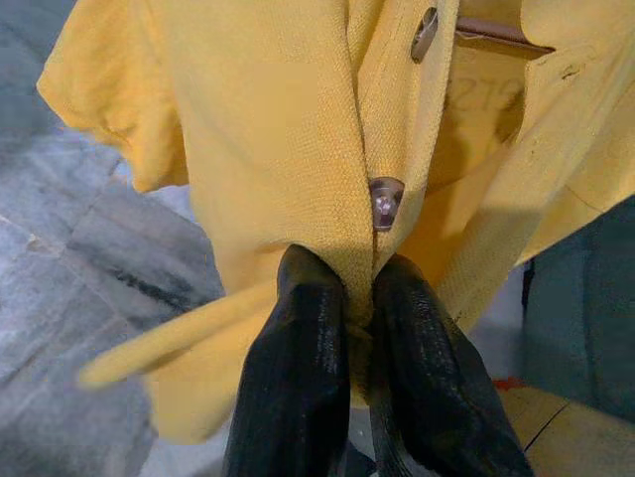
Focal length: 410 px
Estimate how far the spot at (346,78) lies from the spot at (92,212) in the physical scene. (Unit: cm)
About 74.2 cm.
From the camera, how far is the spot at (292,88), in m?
0.099 m.
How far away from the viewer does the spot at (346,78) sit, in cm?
It's roughly 9.2 cm from the lens.
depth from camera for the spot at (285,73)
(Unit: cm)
Close to 10.1 cm.
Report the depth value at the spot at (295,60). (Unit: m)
About 0.099 m from the camera.
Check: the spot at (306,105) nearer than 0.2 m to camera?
Yes.
